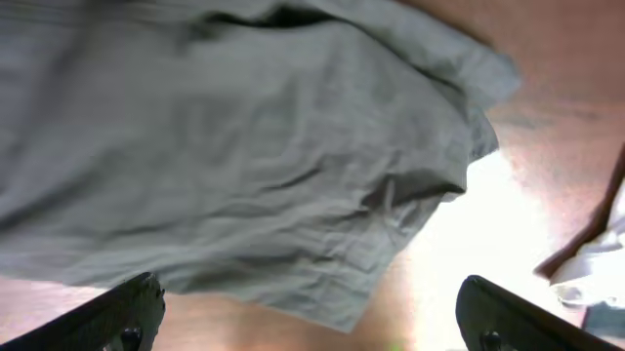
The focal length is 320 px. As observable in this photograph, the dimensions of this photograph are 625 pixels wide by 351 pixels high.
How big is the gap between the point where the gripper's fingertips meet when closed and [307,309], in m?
0.297

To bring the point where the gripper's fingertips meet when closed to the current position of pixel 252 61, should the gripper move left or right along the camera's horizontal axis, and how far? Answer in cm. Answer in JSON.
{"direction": "left", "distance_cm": 4.7}

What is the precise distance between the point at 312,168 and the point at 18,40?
26.3 cm

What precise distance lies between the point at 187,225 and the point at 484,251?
310 millimetres

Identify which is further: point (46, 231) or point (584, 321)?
point (584, 321)

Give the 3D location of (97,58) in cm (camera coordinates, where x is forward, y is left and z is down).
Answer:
(26.0, 17.6, -9.6)

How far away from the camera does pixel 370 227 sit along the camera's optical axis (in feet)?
1.055

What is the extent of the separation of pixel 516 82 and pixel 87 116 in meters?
0.373

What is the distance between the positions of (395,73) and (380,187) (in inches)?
4.13

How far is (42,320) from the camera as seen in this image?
37.4cm

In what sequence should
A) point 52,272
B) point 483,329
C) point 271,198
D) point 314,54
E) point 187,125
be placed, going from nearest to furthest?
point 483,329
point 314,54
point 187,125
point 271,198
point 52,272

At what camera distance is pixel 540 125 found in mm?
280

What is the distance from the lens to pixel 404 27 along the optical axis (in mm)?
250

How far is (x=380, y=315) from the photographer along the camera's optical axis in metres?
0.369

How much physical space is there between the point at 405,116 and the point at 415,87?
0.026 m

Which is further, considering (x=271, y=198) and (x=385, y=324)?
(x=385, y=324)

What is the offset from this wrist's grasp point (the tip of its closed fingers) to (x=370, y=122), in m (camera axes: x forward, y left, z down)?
(0.185, -0.054, -0.081)

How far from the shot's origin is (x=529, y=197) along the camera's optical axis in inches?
12.11

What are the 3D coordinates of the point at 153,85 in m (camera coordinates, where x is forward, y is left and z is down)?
(0.268, 0.132, -0.076)

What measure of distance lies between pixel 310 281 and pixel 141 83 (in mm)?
256

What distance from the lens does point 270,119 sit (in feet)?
0.915

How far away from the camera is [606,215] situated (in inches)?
12.37

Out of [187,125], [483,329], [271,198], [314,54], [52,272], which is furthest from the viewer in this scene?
[52,272]

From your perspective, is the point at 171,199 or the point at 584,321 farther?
the point at 584,321

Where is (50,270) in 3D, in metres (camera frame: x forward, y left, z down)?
(0.345, 0.285, 0.106)

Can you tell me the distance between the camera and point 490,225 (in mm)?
320

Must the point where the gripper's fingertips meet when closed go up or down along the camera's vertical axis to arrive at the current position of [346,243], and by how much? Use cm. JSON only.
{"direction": "down", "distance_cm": 3.7}
